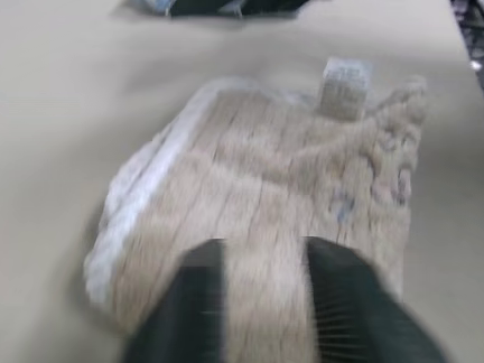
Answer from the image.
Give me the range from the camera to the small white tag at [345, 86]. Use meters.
About 0.23 metres
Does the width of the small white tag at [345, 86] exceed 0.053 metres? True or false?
False
